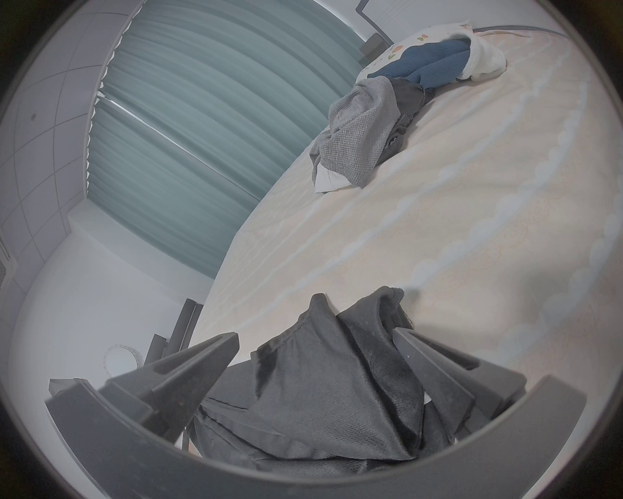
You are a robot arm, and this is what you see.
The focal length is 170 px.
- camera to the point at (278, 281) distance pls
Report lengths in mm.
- 303 mm
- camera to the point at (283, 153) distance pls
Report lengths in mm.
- 1359 mm
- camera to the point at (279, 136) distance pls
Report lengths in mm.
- 1262 mm
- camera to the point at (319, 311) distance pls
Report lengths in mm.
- 174 mm
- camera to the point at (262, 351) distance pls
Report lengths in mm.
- 184 mm
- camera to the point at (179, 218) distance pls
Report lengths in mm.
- 1676 mm
